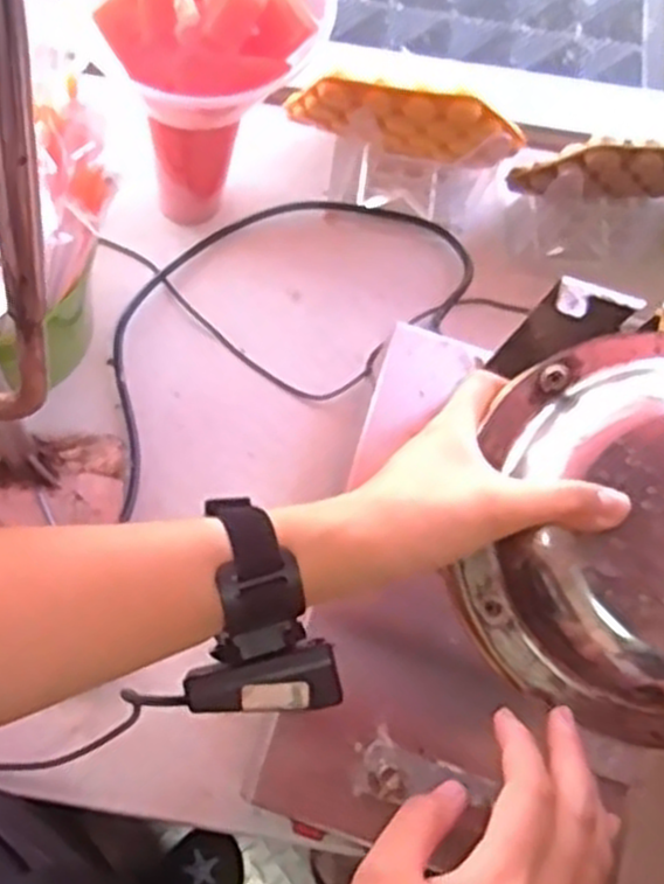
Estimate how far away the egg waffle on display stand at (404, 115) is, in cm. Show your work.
Edge pixels: (286, 106), (524, 139)
Real size ≈ 17.9 cm
Size in the image = √((524 - 286)² + (139 - 106)²) = 240 px
Focal length ≈ 910 px
Depth = focal length · real size / size in the image = 910 · 17.9 / 240 = 67.9 cm
